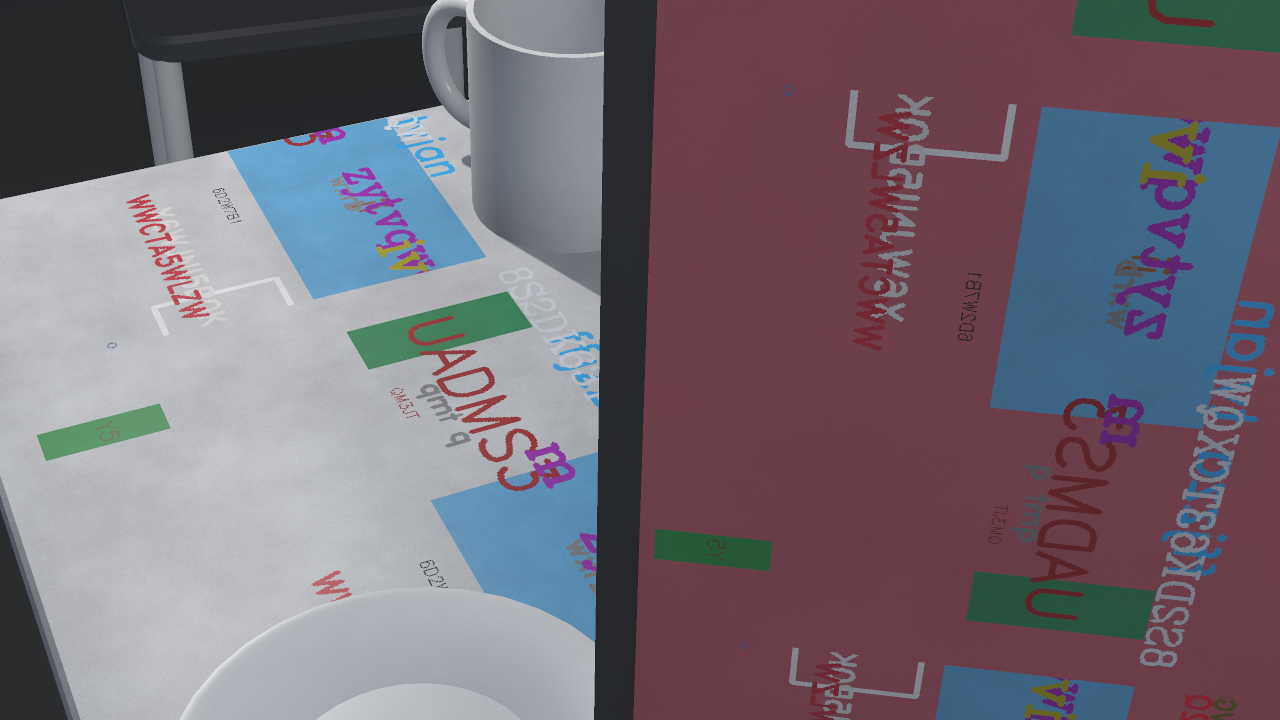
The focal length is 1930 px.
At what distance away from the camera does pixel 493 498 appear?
0.70 meters

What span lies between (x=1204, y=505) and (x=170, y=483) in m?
0.43

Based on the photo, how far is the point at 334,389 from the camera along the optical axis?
2.438 feet

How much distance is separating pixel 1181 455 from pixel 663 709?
0.13 m

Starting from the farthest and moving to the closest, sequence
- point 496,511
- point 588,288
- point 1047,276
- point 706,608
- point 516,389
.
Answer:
point 588,288 > point 516,389 > point 496,511 > point 706,608 > point 1047,276

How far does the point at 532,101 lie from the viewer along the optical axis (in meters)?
0.78

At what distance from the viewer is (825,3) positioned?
32.1 centimetres

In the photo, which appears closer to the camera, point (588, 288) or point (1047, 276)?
point (1047, 276)

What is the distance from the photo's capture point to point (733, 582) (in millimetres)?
404

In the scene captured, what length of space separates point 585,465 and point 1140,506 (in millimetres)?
355

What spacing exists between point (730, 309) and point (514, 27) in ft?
1.64

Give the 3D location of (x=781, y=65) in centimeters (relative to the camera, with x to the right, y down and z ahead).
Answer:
(2.4, -5.0, 32.9)

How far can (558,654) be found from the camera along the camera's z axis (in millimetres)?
618

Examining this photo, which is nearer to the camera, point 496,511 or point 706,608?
point 706,608

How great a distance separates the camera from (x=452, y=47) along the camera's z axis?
2.49 meters

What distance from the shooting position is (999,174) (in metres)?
0.34

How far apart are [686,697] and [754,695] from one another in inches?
0.60

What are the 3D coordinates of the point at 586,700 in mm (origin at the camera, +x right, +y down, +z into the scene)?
(-17, 107, 604)

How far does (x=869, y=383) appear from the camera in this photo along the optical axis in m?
0.37

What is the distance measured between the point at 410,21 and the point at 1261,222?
5.739 feet

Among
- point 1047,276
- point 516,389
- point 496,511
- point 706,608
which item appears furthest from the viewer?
point 516,389

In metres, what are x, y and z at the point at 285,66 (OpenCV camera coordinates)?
(-0.522, -0.432, 2.840)
